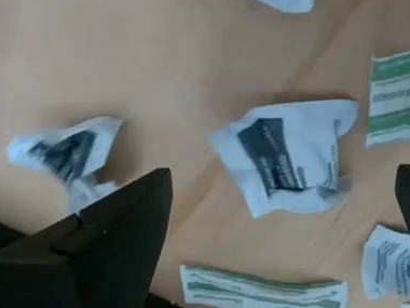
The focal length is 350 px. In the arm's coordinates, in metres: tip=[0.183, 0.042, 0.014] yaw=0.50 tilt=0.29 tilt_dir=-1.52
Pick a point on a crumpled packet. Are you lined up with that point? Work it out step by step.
Crumpled packet: pixel (287, 154)
Where the gripper would land: (285, 135)
Error right in the image ≈ 0.001 m
Error up in the image ≈ -0.009 m
Image right, in the arm's axes = (cos(yaw), sin(yaw)) = (cos(0.50), sin(0.50)) = (0.878, 0.479)
Image up, in the arm's axes = (-sin(yaw), cos(yaw)) = (-0.479, 0.878)
Move = error right * image right + error up * image up = 0.001 * (0.878, 0.479) + (-0.009) * (-0.479, 0.878) = (0.005, -0.007) m
Goal = tip + move = (0.183, 0.042) + (0.005, -0.007) = (0.188, 0.035) m
Length of the move = sqrt(0.005^2 + (-0.007)^2) = 0.009 m
Lined up (within 0.02 m)? 0.009 < 0.02, so yes
